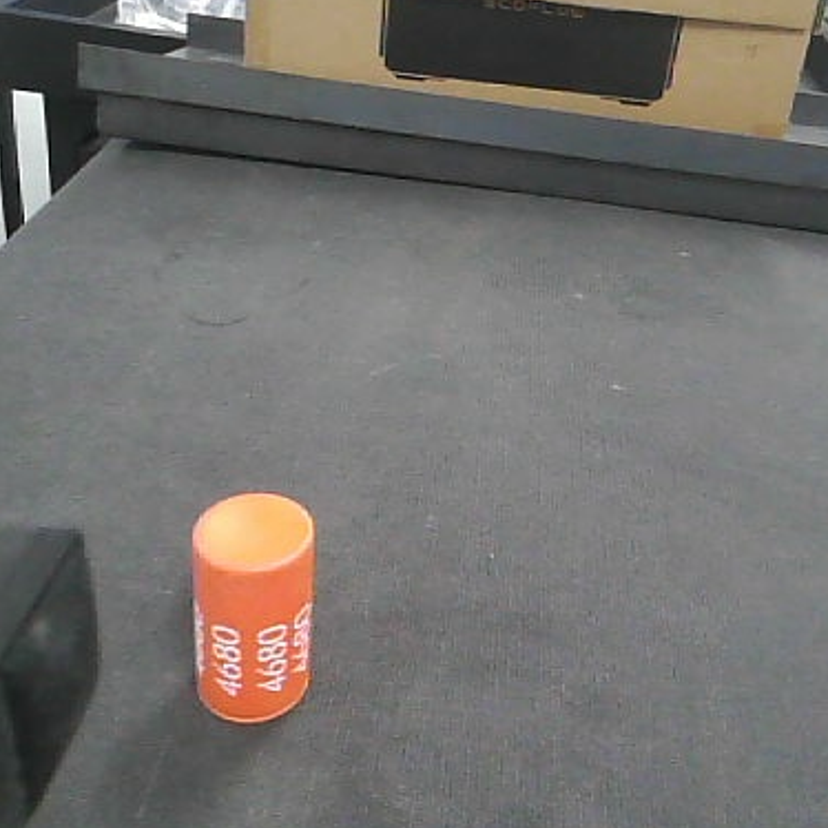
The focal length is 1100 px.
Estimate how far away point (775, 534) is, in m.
0.57
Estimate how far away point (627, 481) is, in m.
0.59
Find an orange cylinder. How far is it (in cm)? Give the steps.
Pixel: (255, 607)
Edges: (254, 492), (254, 722)
Size in pixels = 722 - 492 = 230 px
Real size ≈ 8.8 cm
Distance = focal length × real size / size in pixels = 1100 × 8.8 / 230 = 42.1 cm
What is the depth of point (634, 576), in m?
0.53
